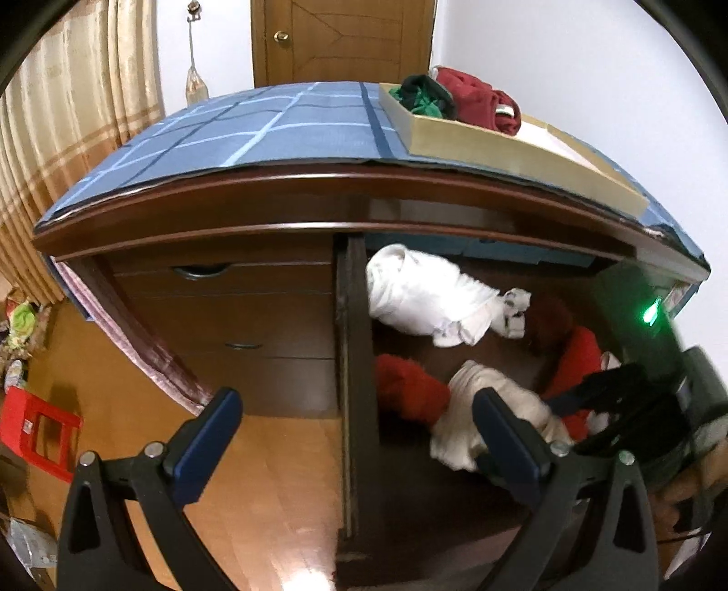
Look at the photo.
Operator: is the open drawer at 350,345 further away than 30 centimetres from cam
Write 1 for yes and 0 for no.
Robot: 0
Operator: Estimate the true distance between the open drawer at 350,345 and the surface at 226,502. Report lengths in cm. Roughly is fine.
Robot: 77
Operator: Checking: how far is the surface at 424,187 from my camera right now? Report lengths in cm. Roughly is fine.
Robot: 16
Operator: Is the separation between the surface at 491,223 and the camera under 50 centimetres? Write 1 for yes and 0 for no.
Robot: 1
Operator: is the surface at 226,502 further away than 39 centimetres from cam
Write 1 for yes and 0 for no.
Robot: 1
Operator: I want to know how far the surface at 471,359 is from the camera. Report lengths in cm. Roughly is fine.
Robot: 23
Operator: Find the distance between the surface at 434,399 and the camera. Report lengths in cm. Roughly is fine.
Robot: 18
